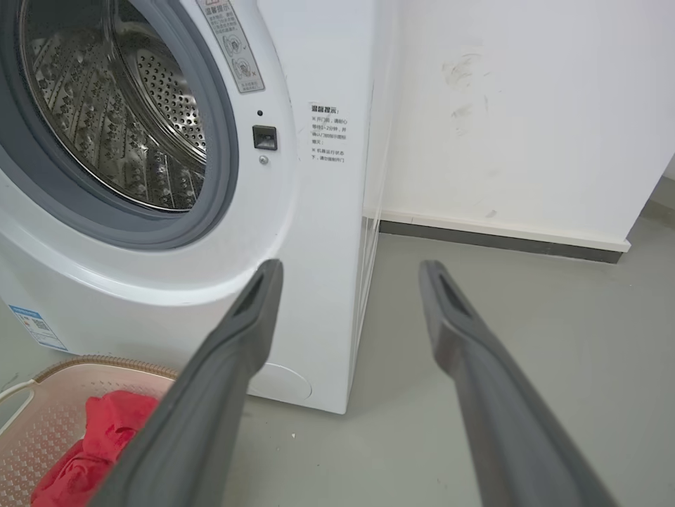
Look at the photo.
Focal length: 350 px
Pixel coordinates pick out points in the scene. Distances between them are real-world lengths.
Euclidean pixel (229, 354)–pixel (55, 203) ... 51.2 cm
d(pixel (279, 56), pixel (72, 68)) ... 49.0 cm
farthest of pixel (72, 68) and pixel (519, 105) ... pixel (519, 105)
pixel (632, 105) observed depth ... 71.6 cm
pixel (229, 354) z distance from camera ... 7.8 cm
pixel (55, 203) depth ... 44.8 cm
